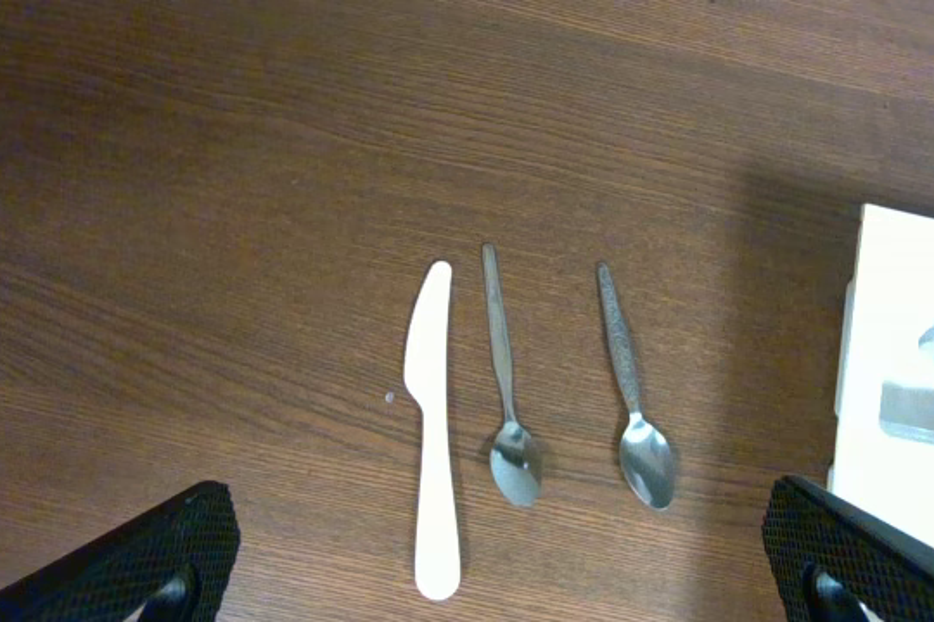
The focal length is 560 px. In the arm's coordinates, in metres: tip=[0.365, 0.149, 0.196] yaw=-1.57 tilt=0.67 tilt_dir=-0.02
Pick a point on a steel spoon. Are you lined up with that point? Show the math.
Steel spoon: at (647, 458)
Where the gripper would land, going straight down: (494, 458)
Gap right in the image ~ 0.081 m
Gap up in the image ~ 0.001 m
Image right, in the arm's axes = (cos(yaw), sin(yaw)) = (cos(-1.57), sin(-1.57)) = (0.001, -1.000)
Image up, in the arm's axes = (-sin(yaw), cos(yaw)) = (1.000, 0.001)
Move = gap right * image right + gap up * image up = 0.081 * (0.001, -1.000) + 0.001 * (1.000, 0.001) = (0.001, -0.081) m
New position = tip + move = (0.365, 0.149) + (0.001, -0.081) = (0.366, 0.068) m
Distance to move = sqrt(0.001**2 + (-0.081)**2) = 0.081 m
Lined up (within 0.02 m)? 0.081 >= 0.02, so no
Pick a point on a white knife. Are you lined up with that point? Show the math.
White knife: at (424, 356)
Where the gripper would land, going straight down: (494, 458)
Gap right in the image ~ -0.038 m
Gap up in the image ~ 0.053 m
Image right, in the arm's axes = (cos(yaw), sin(yaw)) = (cos(-1.57), sin(-1.57)) = (0.001, -1.000)
Image up, in the arm's axes = (-sin(yaw), cos(yaw)) = (1.000, 0.001)
Move = gap right * image right + gap up * image up = -0.038 * (0.001, -1.000) + 0.053 * (1.000, 0.001) = (0.053, 0.038) m
New position = tip + move = (0.365, 0.149) + (0.053, 0.038) = (0.418, 0.187) m
Distance to move = sqrt(0.053**2 + 0.038**2) = 0.065 m
Lined up (within 0.02 m)? 0.065 >= 0.02, so no
